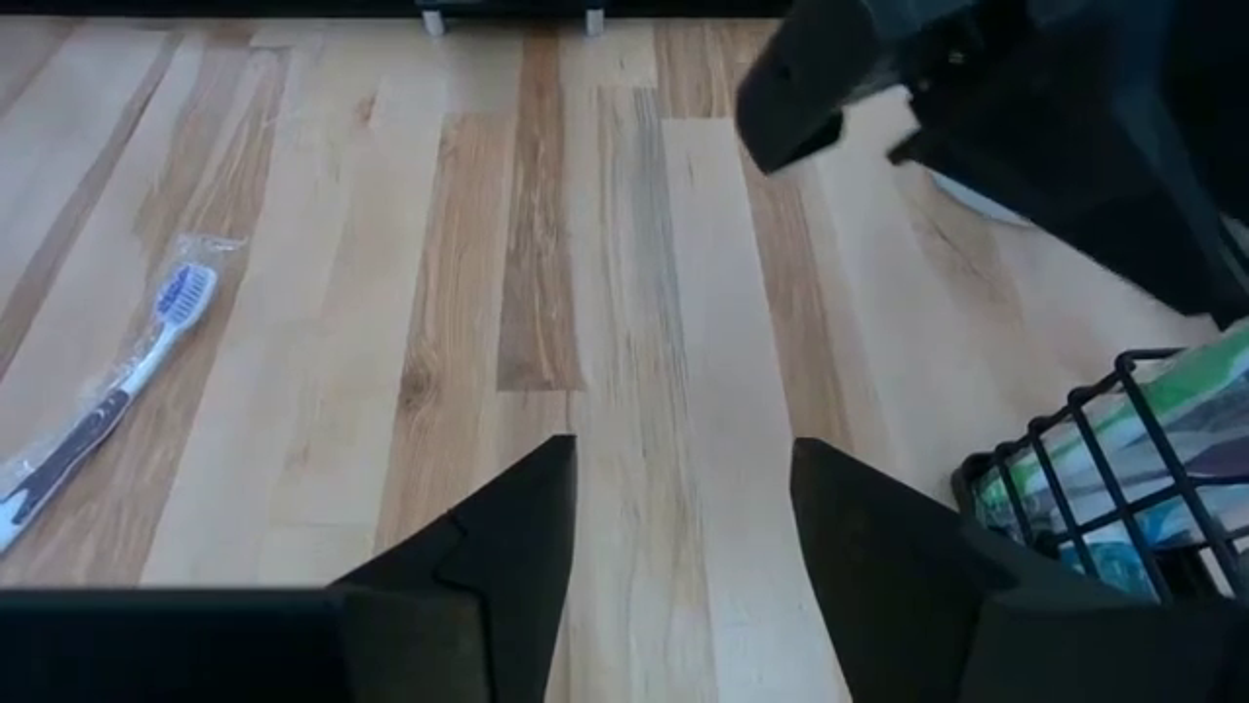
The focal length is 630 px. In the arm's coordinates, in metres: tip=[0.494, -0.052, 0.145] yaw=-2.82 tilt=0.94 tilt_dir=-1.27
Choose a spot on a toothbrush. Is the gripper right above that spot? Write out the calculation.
Toothbrush: pixel (184, 299)
Spot straight below the gripper: (643, 625)
Offset right in the picture ≈ -0.211 m
Offset up in the picture ≈ 0.133 m
Picture right, in the arm's axes = (cos(yaw), sin(yaw)) = (cos(-2.82), sin(-2.82)) = (-0.949, -0.316)
Picture up, in the arm's axes = (-sin(yaw), cos(yaw)) = (0.316, -0.949)
Move = offset right × picture right + offset up × picture up = -0.211 × (-0.949, -0.316) + 0.133 × (0.316, -0.949) = (0.242, -0.060) m
New position = tip + move = (0.494, -0.052) + (0.242, -0.060) = (0.736, -0.112) m
Distance to move = √(0.242² + (-0.060)²) = 0.249 m
Lined up (within 0.02 m)? 0.249 ≥ 0.02, so no
